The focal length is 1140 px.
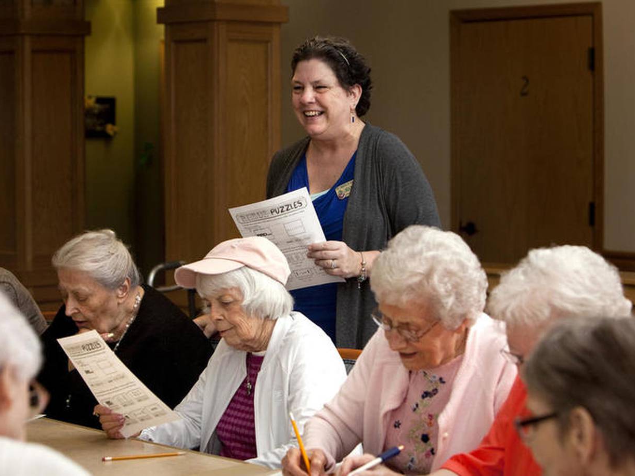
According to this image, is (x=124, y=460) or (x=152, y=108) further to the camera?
(x=152, y=108)

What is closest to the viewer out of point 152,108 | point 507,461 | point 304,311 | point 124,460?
point 507,461

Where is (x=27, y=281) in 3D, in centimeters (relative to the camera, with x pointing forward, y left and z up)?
(782, 200, -30)

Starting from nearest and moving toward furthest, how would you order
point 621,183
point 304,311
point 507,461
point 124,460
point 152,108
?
1. point 507,461
2. point 124,460
3. point 304,311
4. point 621,183
5. point 152,108

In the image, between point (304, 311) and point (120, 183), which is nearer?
point (304, 311)

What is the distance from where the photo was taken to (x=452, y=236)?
2.58 m

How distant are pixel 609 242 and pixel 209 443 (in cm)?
476

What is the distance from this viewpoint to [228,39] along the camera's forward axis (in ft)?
20.6

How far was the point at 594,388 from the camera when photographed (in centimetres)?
157

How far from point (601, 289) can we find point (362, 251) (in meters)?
1.53

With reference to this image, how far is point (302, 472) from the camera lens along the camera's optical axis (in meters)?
2.59

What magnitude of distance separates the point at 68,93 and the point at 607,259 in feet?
12.6

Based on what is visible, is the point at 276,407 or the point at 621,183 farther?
the point at 621,183

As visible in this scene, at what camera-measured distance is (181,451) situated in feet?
9.55

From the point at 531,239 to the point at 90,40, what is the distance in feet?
15.6

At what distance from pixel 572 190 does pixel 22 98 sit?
3778 millimetres

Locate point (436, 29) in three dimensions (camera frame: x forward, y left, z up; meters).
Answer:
(8.01, -0.84, 1.47)

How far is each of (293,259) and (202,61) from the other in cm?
305

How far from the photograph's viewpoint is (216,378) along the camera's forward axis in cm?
330

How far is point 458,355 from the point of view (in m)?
2.64

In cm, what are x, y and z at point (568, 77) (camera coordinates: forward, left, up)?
(752, -165, 106)

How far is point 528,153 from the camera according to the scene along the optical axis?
25.6ft

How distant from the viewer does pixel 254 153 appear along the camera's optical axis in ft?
21.1
